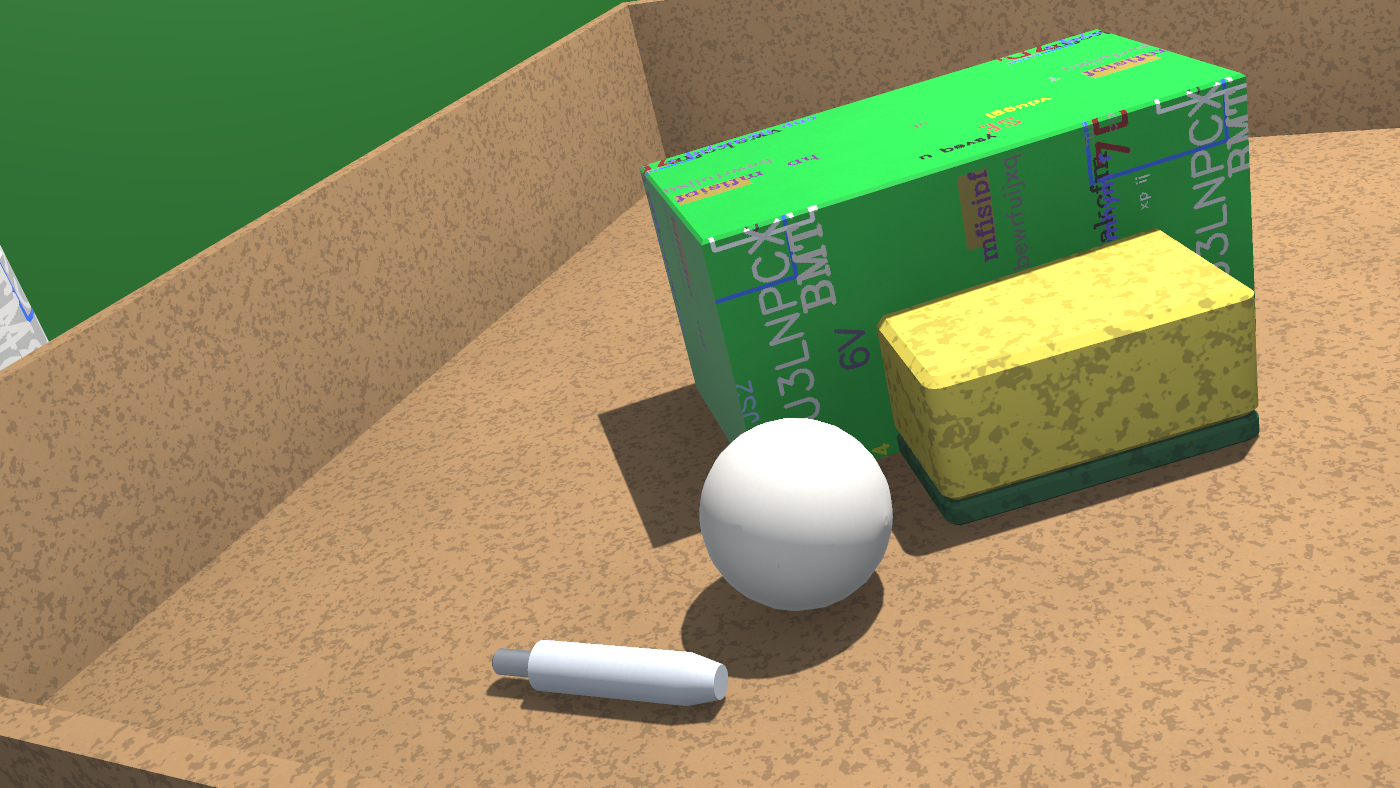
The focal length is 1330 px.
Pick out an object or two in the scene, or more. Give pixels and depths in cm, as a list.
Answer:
- plug [616,672]: 26.0 cm
- box [934,213]: 30.0 cm

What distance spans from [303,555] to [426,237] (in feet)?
0.41

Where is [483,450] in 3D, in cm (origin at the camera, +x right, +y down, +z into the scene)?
(-6.2, 1.6, 37.7)

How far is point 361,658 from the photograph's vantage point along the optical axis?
30.0 centimetres

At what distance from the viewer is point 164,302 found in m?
0.34

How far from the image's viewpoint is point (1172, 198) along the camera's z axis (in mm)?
314

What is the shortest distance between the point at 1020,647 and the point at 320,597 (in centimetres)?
17.1

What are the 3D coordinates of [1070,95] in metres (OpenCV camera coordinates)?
(0.089, -0.072, 0.320)

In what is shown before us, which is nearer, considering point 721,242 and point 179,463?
point 721,242

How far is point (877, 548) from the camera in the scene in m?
0.26

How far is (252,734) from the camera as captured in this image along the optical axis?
28.4 centimetres

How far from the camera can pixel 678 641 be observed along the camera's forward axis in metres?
0.28

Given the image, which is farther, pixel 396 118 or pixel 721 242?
pixel 396 118

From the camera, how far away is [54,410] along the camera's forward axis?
314mm

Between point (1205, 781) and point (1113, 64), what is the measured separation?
18.9 centimetres

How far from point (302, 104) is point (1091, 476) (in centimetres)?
67.8

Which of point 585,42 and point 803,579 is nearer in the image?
point 803,579

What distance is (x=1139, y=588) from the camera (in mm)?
260
